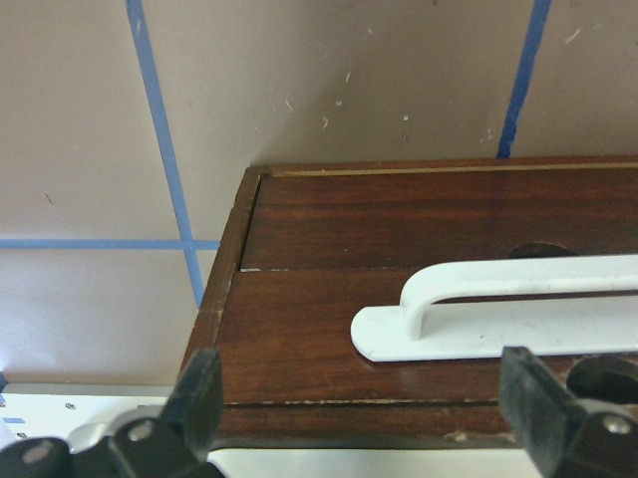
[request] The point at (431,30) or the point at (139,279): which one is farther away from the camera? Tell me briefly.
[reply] The point at (139,279), I'd say.
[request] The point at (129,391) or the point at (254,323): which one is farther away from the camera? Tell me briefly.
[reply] The point at (129,391), I'd say.
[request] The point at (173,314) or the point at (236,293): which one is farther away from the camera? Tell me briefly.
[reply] The point at (173,314), I'd say.
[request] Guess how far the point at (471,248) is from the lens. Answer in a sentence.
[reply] The camera is 24.8 cm from the point at (471,248).
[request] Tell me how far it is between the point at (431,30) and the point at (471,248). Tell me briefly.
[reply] Just about 13.5 cm.
